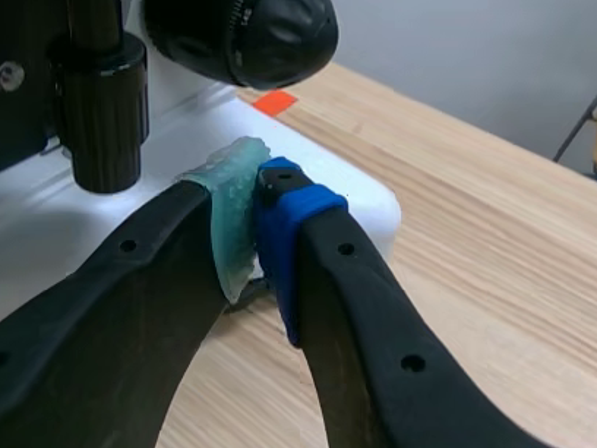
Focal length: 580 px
the point at 368,346 camera range (m): 0.071
the point at 104,327 depth (from camera) (m): 0.079
the point at 139,309-the point at 477,220 closer to camera: point at 139,309
distance between the point at 167,365 and the point at 139,309 (m): 0.018
larger camera distance the point at 167,365 or the point at 376,150: point at 376,150
camera-to-point at 223,214 distance (m): 0.114
